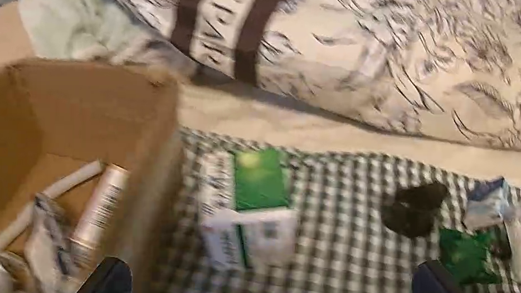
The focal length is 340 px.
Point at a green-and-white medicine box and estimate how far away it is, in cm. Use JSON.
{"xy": [248, 220], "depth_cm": 28.1}
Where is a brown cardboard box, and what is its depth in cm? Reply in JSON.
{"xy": [40, 120], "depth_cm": 36.7}
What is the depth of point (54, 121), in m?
0.365
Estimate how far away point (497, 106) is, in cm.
43.6
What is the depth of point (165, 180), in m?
0.310
